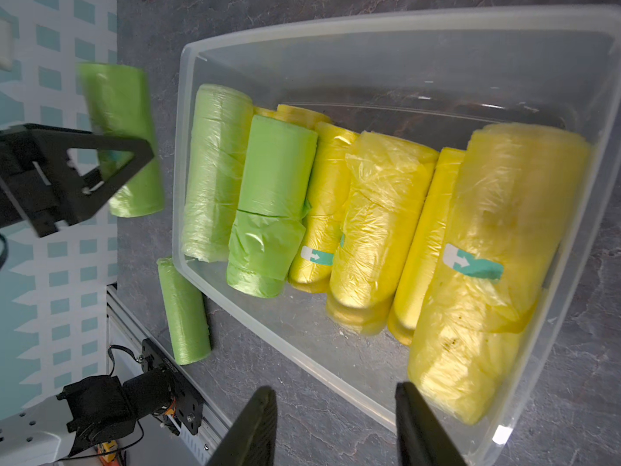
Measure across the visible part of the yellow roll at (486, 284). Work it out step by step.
True span ~ 13.4 cm
Edges: (447, 411), (537, 126)
Span in the image = sqrt((537 - 447)**2 + (411 - 126)**2) = 299 px
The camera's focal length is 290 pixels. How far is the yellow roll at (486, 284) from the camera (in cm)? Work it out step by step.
Depth = focal length * true span / span in the image = 290 * 13.4 / 299 = 13.0 cm
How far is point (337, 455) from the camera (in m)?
0.318
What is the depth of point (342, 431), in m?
0.311
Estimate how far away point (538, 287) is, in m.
0.129
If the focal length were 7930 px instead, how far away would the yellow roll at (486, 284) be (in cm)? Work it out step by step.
Depth = focal length * true span / span in the image = 7930 * 13.4 / 299 = 355.4 cm
